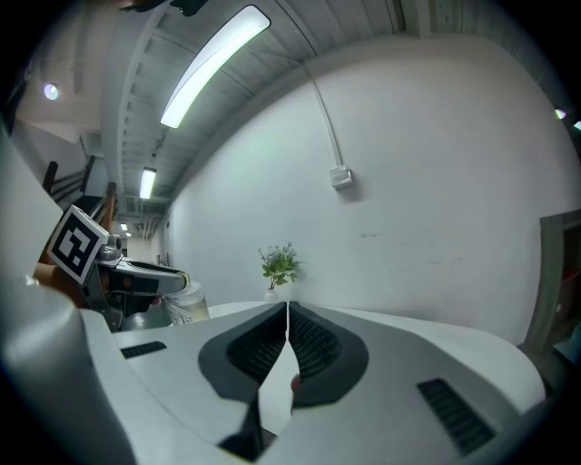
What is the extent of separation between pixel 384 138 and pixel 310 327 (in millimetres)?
702

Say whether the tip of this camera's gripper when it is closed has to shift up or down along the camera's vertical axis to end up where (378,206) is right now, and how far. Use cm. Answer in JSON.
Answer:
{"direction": "up", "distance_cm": 15.8}

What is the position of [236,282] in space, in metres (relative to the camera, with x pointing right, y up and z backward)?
(-0.403, -0.370, -0.961)

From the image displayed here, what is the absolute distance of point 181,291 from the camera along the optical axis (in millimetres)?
164

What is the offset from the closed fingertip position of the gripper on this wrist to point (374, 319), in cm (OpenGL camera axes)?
(31.1, -25.6, -29.6)

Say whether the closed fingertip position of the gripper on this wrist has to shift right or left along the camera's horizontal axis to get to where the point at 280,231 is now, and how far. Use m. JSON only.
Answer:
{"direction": "left", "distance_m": 0.048}

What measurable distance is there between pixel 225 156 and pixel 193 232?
3.302 ft

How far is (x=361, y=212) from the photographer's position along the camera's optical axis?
0.51 meters

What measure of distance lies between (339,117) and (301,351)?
0.85 metres

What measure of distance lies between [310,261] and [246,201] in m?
0.60

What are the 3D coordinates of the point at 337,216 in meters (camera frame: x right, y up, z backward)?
(0.202, 0.073, -0.569)

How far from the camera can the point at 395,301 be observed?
41.7cm

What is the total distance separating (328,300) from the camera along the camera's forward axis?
0.57 meters

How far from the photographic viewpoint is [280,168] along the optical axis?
0.75 m

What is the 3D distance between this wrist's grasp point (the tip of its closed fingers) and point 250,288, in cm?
86.8

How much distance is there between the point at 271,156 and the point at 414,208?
0.80 metres

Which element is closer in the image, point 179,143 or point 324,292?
point 324,292

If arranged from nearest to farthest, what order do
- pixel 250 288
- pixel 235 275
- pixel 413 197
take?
pixel 413 197 < pixel 250 288 < pixel 235 275

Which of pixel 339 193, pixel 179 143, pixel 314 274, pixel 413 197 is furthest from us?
pixel 179 143

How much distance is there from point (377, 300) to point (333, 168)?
569mm

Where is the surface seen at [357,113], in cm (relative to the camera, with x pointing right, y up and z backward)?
(32.4, 57.8, -49.8)

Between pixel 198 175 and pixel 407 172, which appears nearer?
pixel 407 172

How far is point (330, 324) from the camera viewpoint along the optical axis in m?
0.07

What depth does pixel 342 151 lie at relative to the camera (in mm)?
550

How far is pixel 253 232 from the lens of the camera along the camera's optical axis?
0.86 m

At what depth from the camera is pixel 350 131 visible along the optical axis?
523 millimetres

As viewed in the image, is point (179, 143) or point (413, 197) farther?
point (179, 143)
